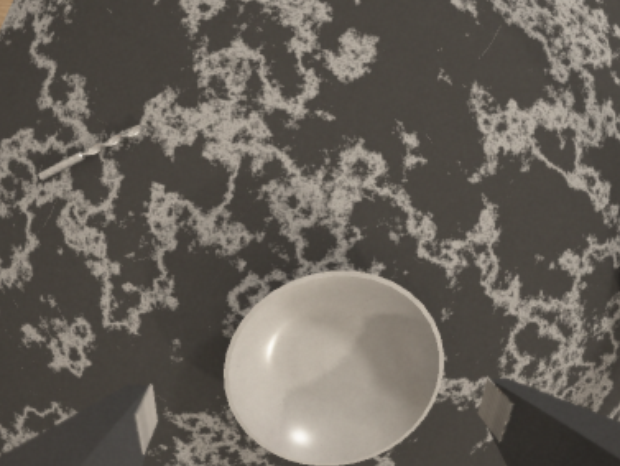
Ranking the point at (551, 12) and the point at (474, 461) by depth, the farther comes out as the point at (474, 461).
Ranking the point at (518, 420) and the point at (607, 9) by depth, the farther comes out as the point at (607, 9).
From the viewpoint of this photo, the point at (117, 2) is 0.216 metres away.
